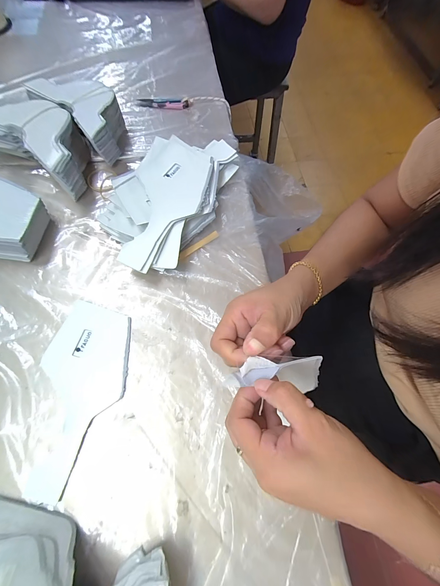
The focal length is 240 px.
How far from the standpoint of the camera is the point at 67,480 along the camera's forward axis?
0.262m

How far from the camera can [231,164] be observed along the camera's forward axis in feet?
1.361

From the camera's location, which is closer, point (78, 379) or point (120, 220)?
point (78, 379)

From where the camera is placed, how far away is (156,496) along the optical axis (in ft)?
0.856

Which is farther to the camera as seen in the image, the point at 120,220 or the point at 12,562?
the point at 120,220

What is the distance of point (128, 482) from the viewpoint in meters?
0.265

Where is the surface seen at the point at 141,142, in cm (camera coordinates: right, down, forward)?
(-14.1, -26.9, 43.5)

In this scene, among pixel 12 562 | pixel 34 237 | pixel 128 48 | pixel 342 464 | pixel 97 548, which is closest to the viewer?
pixel 342 464

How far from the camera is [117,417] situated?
11.21 inches

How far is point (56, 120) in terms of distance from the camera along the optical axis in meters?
0.362

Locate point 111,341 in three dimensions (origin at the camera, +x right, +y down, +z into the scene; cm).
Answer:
(-14.1, 6.3, 31.6)

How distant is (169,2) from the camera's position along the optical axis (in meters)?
0.609

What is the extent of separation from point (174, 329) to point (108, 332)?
0.086 metres

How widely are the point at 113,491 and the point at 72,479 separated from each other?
1.84 inches

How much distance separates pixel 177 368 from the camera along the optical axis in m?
0.311

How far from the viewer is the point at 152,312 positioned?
33.2 cm

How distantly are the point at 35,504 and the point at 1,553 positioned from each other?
4.2cm

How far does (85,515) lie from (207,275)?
30.2 centimetres

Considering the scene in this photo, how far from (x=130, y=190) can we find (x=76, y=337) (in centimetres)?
22.1

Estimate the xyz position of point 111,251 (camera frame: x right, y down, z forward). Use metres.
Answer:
(-0.159, -0.061, 0.358)

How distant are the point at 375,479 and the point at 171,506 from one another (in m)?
0.215

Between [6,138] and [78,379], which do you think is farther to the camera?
[6,138]

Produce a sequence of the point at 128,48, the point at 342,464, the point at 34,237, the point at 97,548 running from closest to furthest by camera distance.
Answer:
the point at 342,464
the point at 97,548
the point at 34,237
the point at 128,48
